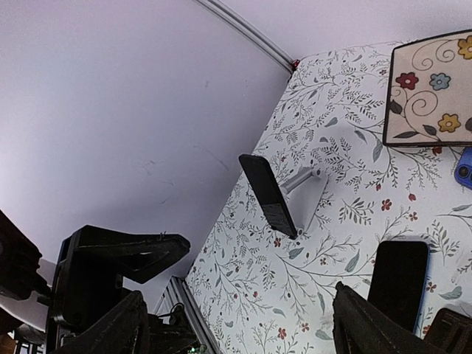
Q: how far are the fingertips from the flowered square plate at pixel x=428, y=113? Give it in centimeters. Approximately 35.6 centimeters.
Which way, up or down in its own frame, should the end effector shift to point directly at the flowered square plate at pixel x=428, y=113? Up.
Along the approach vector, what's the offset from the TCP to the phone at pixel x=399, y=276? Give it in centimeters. Approximately 10.1 centimeters.
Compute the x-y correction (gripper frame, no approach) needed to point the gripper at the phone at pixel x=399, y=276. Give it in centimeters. Right by 19.0 centimeters; down by 12.1 centimeters.
